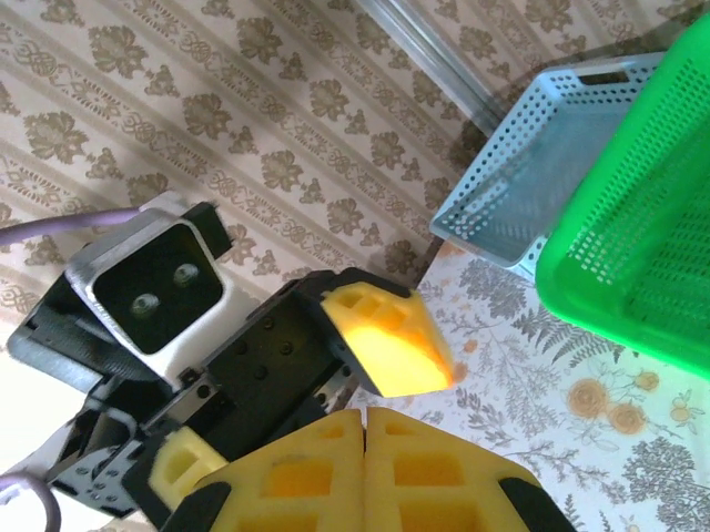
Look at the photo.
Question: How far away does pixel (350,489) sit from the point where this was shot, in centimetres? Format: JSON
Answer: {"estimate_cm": 6.2}

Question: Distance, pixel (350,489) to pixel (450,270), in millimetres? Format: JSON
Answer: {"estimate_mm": 657}

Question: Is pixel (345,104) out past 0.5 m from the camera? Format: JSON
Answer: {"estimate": true}

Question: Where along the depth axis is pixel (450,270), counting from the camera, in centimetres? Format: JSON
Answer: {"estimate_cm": 70.1}

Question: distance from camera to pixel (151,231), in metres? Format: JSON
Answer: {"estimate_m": 0.155}

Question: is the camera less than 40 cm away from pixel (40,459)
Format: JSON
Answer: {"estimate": true}

